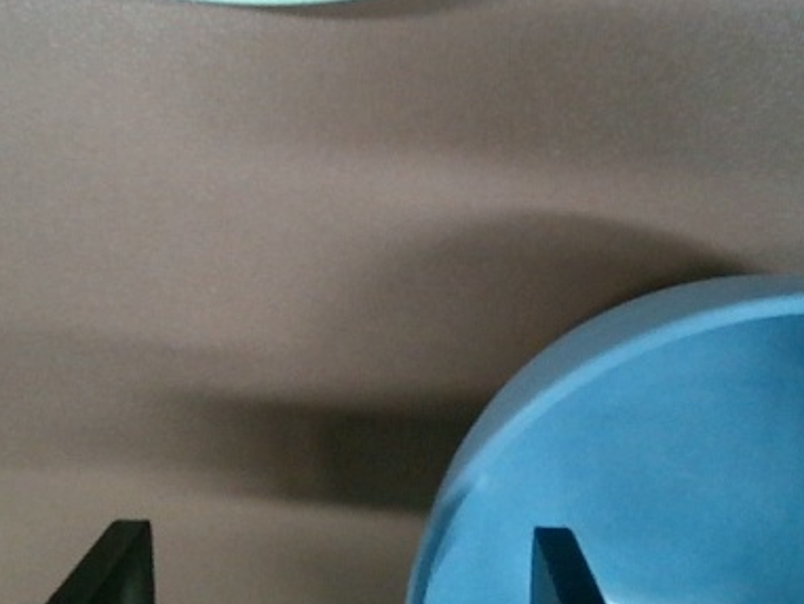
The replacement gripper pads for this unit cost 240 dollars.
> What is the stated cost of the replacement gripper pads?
The stated cost of the replacement gripper pads is 240 dollars.
> Distance, please: fingertips to the blue bowl at (790, 478).
10.8 cm
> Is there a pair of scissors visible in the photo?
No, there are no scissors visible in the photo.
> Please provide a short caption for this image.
Blue bowl beneath a robot gripper
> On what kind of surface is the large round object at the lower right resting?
The blue bowl-like object is resting on a plain brown surface.
